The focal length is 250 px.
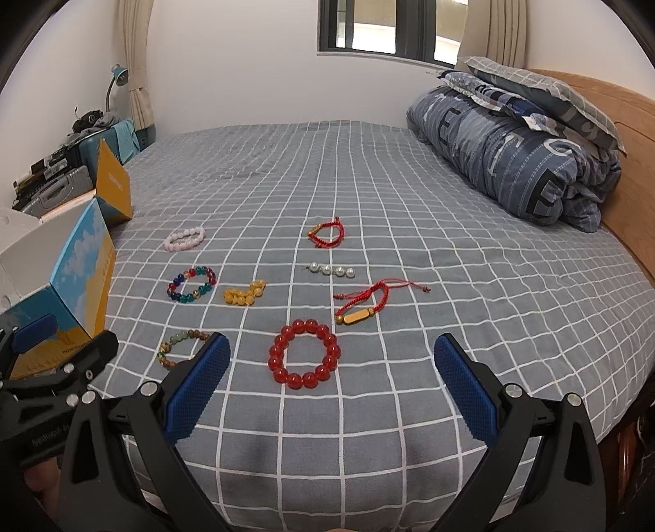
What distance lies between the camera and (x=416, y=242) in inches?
15.39

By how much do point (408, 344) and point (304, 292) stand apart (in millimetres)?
134

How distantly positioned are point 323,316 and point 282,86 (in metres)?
1.196

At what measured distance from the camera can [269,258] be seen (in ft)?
1.138

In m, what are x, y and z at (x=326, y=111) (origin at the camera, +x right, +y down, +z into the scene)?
(-0.038, -0.765, 1.074)

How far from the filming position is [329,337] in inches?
9.60

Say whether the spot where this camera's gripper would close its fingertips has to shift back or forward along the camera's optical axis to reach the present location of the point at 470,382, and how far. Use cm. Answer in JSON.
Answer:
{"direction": "back", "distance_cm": 5.4}

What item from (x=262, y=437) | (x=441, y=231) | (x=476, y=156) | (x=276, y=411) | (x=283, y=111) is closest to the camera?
(x=262, y=437)

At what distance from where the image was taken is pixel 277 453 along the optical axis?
0.499 ft

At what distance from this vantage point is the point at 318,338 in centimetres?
25.0

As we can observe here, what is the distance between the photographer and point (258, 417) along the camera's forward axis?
0.175 metres

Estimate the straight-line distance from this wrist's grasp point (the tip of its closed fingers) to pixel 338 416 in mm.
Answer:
101

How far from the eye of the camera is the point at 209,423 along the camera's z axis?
163 millimetres

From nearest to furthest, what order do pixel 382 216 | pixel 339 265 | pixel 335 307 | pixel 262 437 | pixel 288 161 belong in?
pixel 262 437
pixel 335 307
pixel 339 265
pixel 382 216
pixel 288 161

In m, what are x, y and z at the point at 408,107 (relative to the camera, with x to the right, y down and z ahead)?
(0.373, -0.800, 1.047)

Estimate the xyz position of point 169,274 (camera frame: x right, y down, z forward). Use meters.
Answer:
(-0.237, 0.012, 0.308)

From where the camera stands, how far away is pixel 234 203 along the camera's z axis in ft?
1.674

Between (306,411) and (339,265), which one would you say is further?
(339,265)

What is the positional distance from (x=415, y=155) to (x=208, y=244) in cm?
82.3

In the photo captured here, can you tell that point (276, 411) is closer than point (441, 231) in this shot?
Yes

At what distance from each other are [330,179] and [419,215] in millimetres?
283

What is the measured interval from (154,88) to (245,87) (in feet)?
1.917

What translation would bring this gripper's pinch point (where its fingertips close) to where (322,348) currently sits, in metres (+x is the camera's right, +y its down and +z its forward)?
(-0.013, 0.044, 0.111)

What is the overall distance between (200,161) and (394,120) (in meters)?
0.927

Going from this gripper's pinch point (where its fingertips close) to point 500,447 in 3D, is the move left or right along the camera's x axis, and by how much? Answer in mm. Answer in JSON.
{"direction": "right", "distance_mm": 41}

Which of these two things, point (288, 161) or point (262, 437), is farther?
point (288, 161)

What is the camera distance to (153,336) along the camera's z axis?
22.8 centimetres
